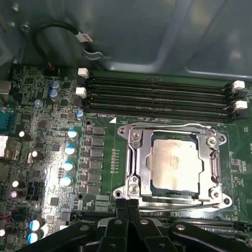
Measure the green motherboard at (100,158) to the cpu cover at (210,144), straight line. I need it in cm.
9.9 centimetres.
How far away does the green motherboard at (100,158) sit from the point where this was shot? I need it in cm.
18.3 centimetres.
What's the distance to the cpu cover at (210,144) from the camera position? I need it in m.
0.191 metres.
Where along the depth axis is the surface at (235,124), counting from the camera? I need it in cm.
20.6 centimetres.
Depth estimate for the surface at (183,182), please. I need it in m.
0.178 metres.
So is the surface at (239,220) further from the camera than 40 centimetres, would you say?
No.
